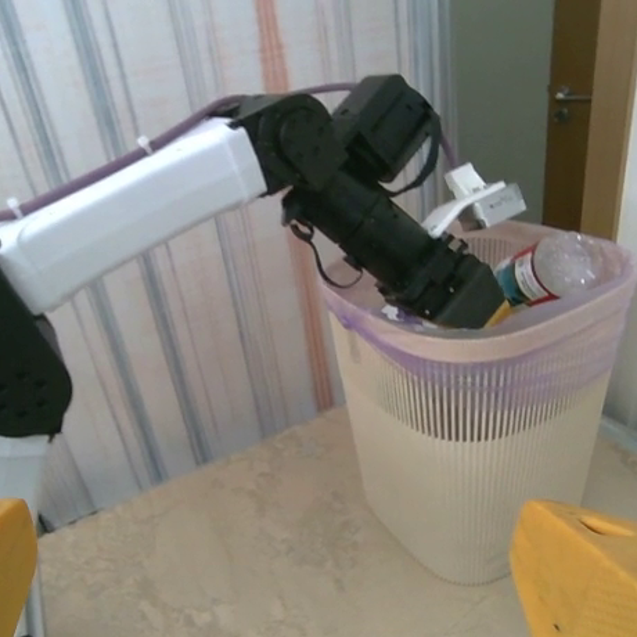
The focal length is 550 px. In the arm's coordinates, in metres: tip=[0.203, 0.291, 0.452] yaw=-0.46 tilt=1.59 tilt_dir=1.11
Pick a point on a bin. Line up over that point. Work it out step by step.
Bin: pixel (475, 421)
Going straight down, the gripper lands: below the image
Offset right in the image ≈ 0.132 m
Offset up in the image ≈ 0.301 m
Image right, in the arm's axes = (cos(yaw), sin(yaw)) = (cos(-0.46), sin(-0.46)) = (0.896, -0.444)
Image up, in the arm's axes = (-sin(yaw), cos(yaw)) = (0.444, 0.896)
Move = offset right × image right + offset up × image up = 0.132 × (0.896, -0.444) + 0.301 × (0.444, 0.896) = (0.252, 0.211) m
Target = tip + move = (0.203, 0.291) + (0.252, 0.211) = (0.455, 0.502) m
Length of the move = √(0.252² + 0.211²) = 0.329 m
Already lined up (within 0.02 m)? 0.329 ≥ 0.02, so no
